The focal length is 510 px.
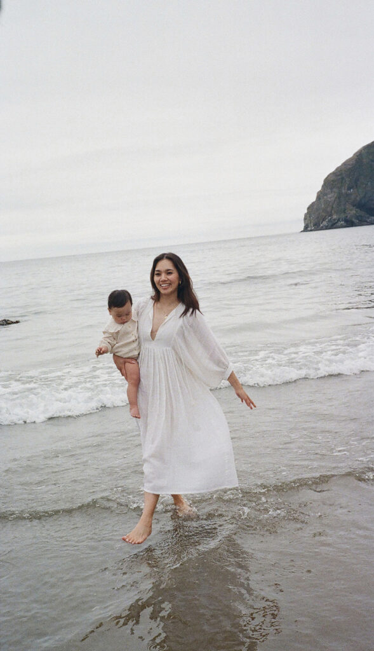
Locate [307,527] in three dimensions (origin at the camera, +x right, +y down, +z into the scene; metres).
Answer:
(0.86, 1.43, 3.61)

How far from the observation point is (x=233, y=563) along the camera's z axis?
130 inches

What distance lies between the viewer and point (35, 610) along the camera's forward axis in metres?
2.96

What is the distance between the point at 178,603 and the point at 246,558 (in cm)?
59

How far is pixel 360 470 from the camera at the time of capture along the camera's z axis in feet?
14.4

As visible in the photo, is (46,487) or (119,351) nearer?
(119,351)

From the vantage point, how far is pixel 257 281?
80.6 feet

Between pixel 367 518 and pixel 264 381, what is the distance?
4128 mm

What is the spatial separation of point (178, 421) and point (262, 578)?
1174 millimetres

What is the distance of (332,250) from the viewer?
39.4m

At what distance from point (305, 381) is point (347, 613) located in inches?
198

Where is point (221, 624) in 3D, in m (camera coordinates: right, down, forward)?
(0.19, 1.60, 2.73)

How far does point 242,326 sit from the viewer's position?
488 inches

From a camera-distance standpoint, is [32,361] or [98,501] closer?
[98,501]

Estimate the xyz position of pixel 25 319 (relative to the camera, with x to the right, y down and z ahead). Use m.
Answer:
(-5.84, -0.22, 18.41)

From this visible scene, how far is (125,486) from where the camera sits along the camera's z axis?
4.64 m

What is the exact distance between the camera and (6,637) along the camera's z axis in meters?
2.74

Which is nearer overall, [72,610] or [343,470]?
[72,610]

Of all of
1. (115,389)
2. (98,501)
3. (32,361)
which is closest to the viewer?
(98,501)

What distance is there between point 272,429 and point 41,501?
261cm

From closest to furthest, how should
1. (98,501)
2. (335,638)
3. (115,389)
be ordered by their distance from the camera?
(335,638) → (98,501) → (115,389)

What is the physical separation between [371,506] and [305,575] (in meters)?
0.97

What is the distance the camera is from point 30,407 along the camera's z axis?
7.36m
